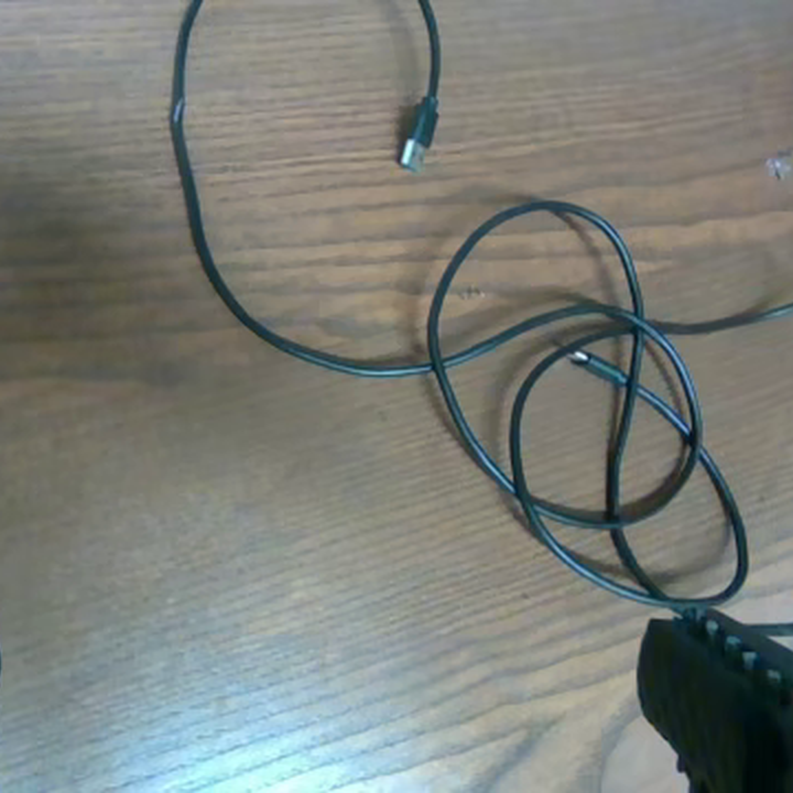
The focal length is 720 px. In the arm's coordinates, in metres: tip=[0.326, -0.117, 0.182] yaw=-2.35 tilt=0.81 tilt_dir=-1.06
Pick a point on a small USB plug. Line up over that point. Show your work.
Small USB plug: pixel (424, 122)
Going straight down, the gripper lands at: (178, 636)
Gap right in the image ≈ 0.101 m
Gap up in the image ≈ 0.241 m
Image right, in the arm's axes = (cos(yaw), sin(yaw)) = (cos(-2.35), sin(-2.35)) = (-0.703, -0.711)
Image up, in the arm's axes = (-sin(yaw), cos(yaw)) = (0.711, -0.703)
Move = gap right * image right + gap up * image up = 0.101 * (-0.703, -0.711) + 0.241 * (0.711, -0.703) = (0.100, -0.241) m
New position = tip + move = (0.326, -0.117) + (0.100, -0.241) = (0.426, -0.358) m
Distance to move = sqrt(0.100^2 + (-0.241)^2) = 0.261 m
Lined up before moving (within 0.02 m)? 0.261 >= 0.02, so no
